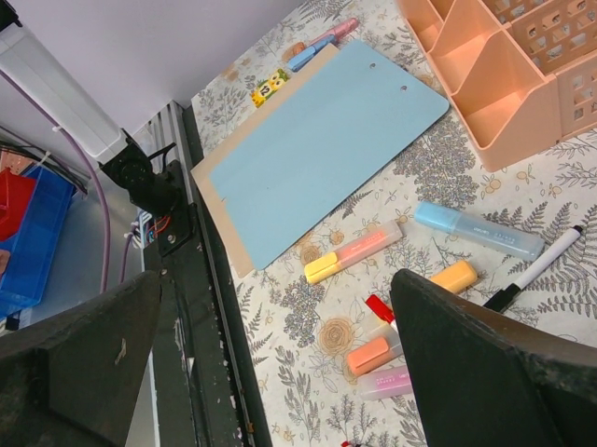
Should the camera pan left to bring the leaf-printed cloth at column 594, row 183 to the centre of the shot?

no

Would pushing the thin teal plastic folder toward the gripper mean moving it rightward in the camera's view?

no

To hold on to the part of the rack at column 545, row 93 with a single half-width crop, which side should I cut away, right or left?

left

Would cropping away the left half of this picture keep the part of the rack at column 545, row 93 in view?

yes

